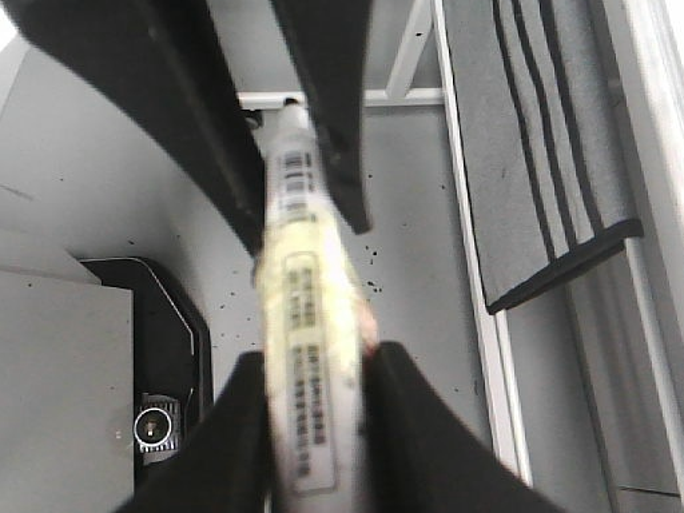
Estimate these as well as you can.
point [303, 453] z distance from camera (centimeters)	8.6
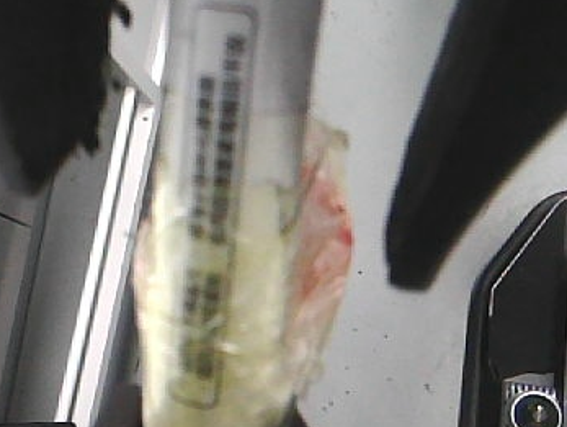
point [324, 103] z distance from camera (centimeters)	115.8
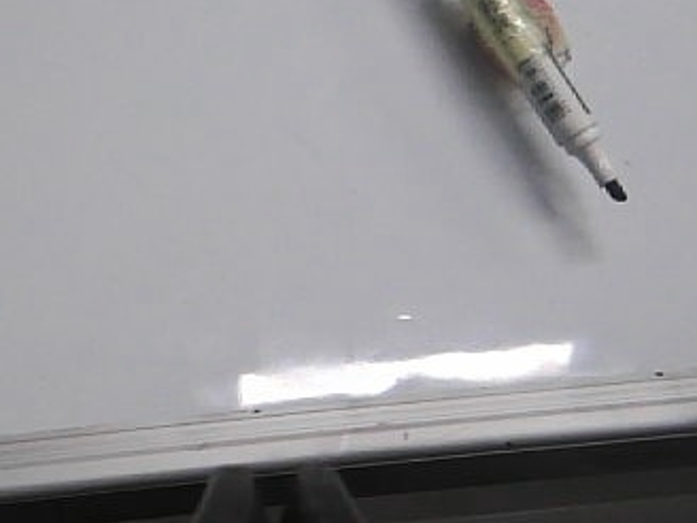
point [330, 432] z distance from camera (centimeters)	34.0
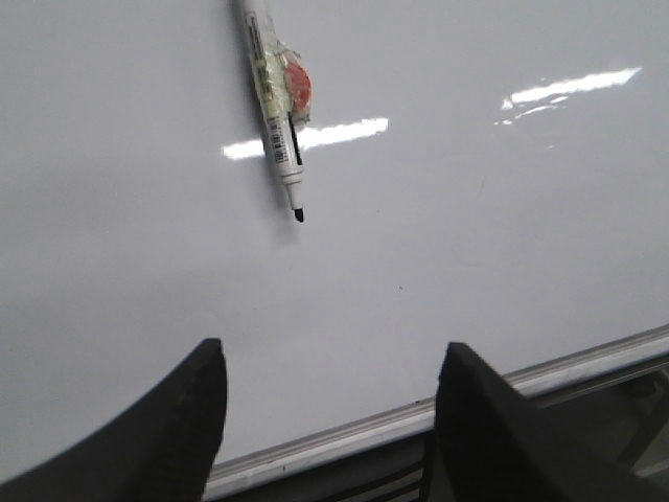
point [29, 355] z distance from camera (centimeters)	27.0
